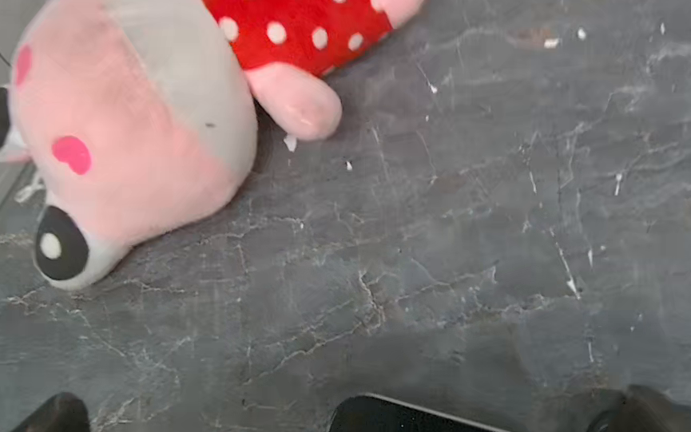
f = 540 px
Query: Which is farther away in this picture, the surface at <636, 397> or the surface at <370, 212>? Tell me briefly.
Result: The surface at <370, 212>.
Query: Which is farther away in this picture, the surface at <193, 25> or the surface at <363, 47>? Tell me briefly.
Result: The surface at <363, 47>.
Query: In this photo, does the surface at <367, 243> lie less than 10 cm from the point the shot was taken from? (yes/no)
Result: No
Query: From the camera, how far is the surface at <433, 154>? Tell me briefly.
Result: Somewhere near 23.1 cm.
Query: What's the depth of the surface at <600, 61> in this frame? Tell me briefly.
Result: Maybe 23.2 cm.
